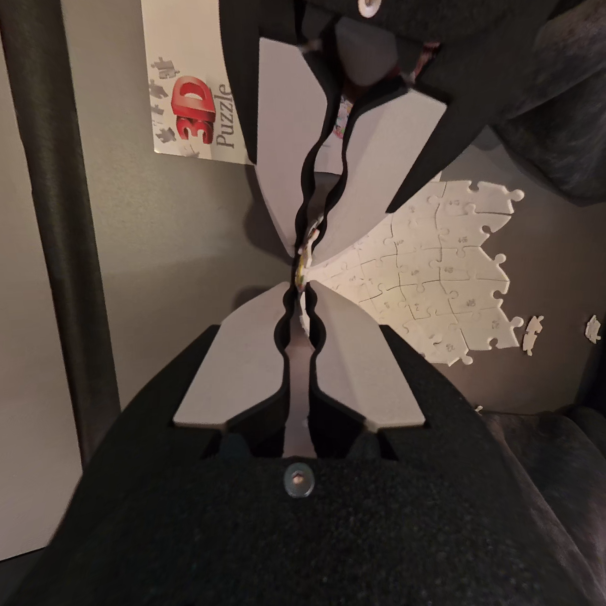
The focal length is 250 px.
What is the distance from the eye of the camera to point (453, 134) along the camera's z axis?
84 millimetres

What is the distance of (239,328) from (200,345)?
0.014 meters

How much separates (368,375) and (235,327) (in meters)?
0.049

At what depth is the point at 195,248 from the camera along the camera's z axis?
159 mm

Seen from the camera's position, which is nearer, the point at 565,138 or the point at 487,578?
the point at 487,578

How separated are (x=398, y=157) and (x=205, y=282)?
127 mm

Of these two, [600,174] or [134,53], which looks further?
[600,174]

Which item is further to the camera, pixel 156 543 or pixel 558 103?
pixel 558 103

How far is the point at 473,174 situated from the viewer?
0.742ft

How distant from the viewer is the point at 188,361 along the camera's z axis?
8.0 centimetres

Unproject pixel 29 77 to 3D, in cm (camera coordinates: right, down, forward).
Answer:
(-13.0, -10.7, 12.1)

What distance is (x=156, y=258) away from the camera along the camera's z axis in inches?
5.99

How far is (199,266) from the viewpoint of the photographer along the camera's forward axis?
0.161 meters

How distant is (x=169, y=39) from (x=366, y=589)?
22.4 cm

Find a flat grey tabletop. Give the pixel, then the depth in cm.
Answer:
(184,229), 15.5 cm

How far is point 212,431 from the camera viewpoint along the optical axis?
61 millimetres

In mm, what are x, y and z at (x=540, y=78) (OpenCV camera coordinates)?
(158, -150, 169)

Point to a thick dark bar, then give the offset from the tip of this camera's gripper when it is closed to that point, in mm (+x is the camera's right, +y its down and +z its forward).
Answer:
(56, 197), offset (-126, -45, -12)

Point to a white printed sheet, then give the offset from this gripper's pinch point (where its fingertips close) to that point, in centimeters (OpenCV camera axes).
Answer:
(193,98), offset (-6.1, -10.7, 0.2)

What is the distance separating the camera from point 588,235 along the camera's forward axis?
30.3 cm
